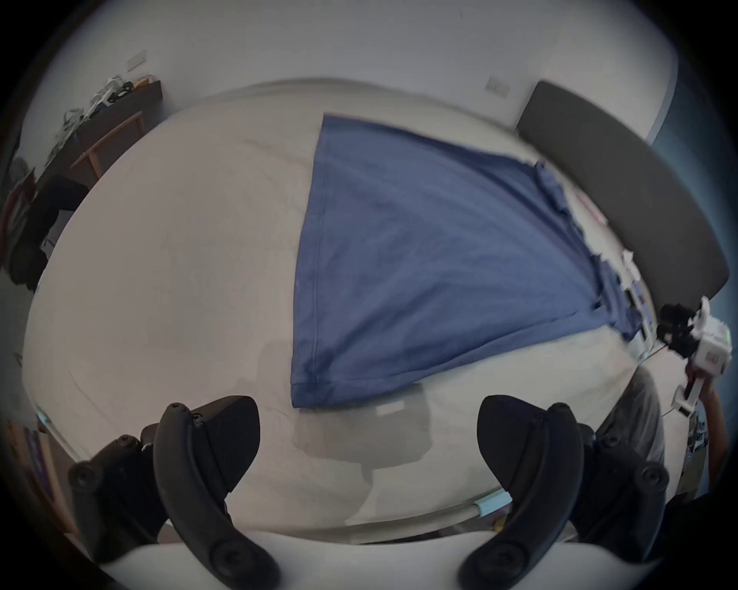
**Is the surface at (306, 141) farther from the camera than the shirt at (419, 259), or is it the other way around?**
The surface at (306, 141).

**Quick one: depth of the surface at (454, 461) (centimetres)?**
Approximately 12.9 cm.

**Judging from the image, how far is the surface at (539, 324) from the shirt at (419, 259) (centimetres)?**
Approximately 15.8 cm.

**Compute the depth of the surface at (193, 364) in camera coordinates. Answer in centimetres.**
Approximately 12.9 cm.

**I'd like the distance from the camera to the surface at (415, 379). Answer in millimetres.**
Approximately 155 mm.

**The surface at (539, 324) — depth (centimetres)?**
Approximately 19.8 cm.

